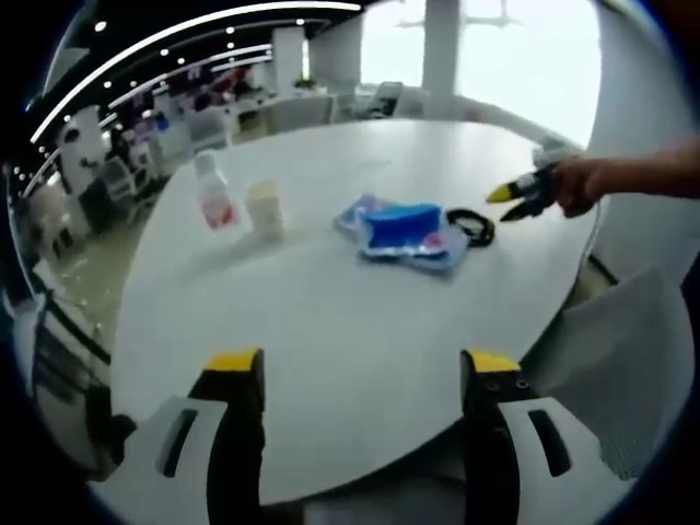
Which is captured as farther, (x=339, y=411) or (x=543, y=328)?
(x=543, y=328)

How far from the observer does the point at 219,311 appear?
0.885 ft

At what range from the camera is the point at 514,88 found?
1.493m

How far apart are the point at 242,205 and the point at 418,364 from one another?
46.4 centimetres

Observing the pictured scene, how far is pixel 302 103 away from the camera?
3.966 feet

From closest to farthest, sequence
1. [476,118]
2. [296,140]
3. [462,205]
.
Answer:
[462,205], [296,140], [476,118]

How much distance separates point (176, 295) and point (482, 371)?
395 millimetres

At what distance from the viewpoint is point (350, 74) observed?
377.2cm

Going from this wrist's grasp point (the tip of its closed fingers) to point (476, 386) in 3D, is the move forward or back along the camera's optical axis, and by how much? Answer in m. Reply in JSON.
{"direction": "back", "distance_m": 0.049}

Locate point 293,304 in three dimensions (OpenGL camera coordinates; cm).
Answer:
(-8.4, -6.1, -28.6)

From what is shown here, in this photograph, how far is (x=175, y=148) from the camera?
282.7cm

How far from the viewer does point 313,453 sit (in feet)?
0.518

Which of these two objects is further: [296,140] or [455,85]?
[455,85]

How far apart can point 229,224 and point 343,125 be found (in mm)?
930

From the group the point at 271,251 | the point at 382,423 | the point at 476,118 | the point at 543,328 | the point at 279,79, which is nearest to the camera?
the point at 382,423

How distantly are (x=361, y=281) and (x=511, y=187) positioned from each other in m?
0.288

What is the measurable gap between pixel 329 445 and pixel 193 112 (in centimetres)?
303.0

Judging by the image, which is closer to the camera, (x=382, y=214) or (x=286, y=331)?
(x=286, y=331)

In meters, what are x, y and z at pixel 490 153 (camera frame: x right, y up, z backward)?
(0.563, 0.441, -0.809)

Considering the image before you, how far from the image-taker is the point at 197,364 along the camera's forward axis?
0.210 metres

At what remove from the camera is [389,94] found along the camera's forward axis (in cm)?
243.8

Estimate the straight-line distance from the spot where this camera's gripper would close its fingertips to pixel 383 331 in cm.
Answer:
14.5

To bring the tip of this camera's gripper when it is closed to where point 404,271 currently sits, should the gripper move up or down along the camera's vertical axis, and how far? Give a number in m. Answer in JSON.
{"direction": "up", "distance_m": 0.029}

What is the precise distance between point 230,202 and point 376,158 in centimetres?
49.1

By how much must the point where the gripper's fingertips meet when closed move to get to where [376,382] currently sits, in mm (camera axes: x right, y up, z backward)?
(21, -80, -93)

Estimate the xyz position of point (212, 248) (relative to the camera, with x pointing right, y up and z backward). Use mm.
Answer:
(-263, 14, -359)

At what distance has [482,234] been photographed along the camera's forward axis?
1.253 feet
